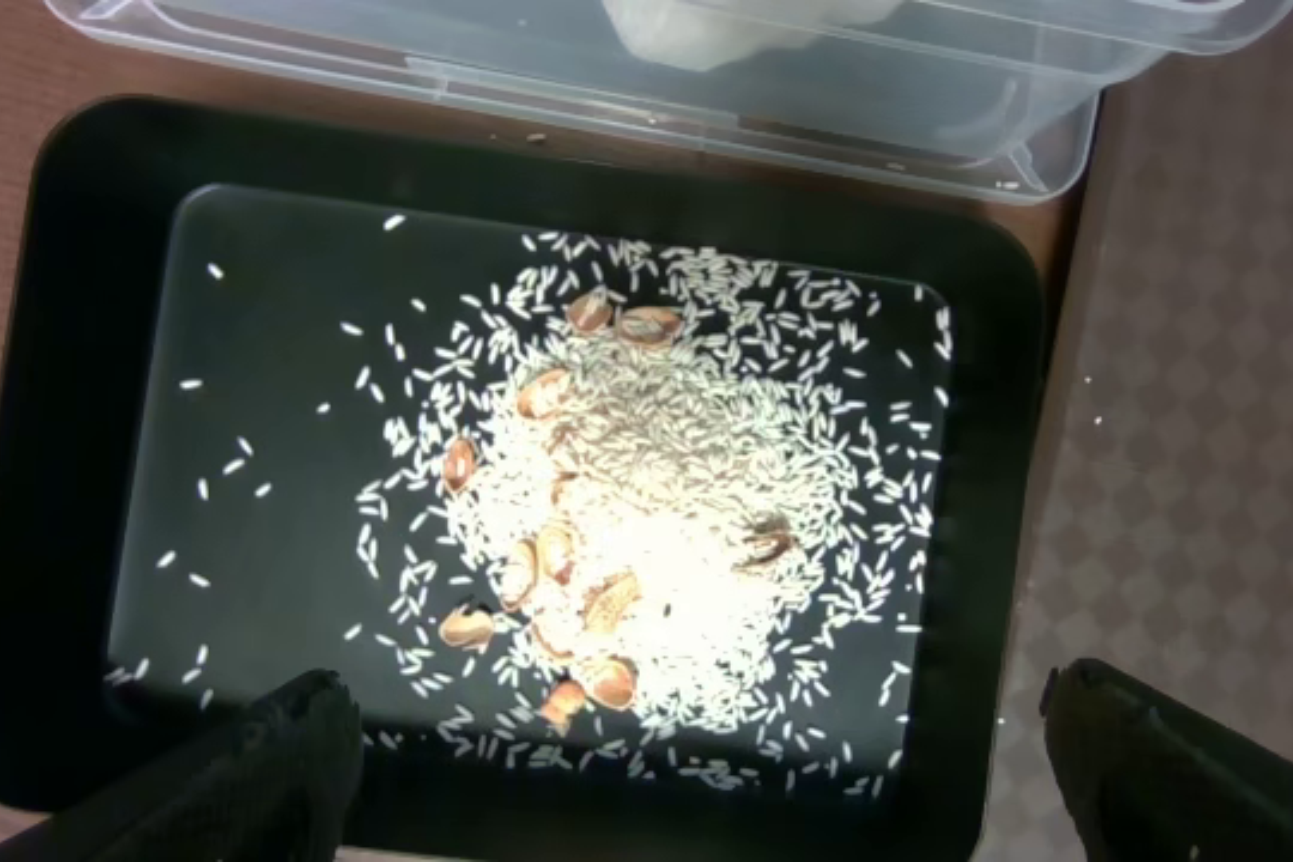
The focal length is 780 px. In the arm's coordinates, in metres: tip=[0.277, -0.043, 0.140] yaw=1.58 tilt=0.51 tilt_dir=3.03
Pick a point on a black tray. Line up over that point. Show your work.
Black tray: at (49, 738)
Going straight down, the gripper lands at: (660, 566)
Error right in the picture ≈ -0.170 m
Error up in the picture ≈ -0.046 m
Picture right, in the arm's axes = (cos(yaw), sin(yaw)) = (cos(1.58), sin(1.58)) = (-0.009, 1.000)
Picture up, in the arm's axes = (-sin(yaw), cos(yaw)) = (-1.000, -0.009)
Move = error right × picture right + error up × picture up = -0.170 × (-0.009, 1.000) + (-0.046) × (-1.000, -0.009) = (0.048, -0.170) m
Target = tip + move = (0.277, -0.043) + (0.048, -0.170) = (0.325, -0.213) m
Length of the move = √(0.048² + (-0.170)²) = 0.177 m
Lined up before moving (within 0.02 m)? 0.177 ≥ 0.02, so no
